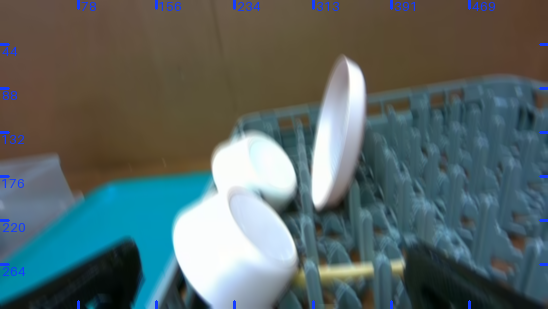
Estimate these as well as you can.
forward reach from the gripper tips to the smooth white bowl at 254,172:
21.0 cm
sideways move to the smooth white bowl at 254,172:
left by 2.1 cm
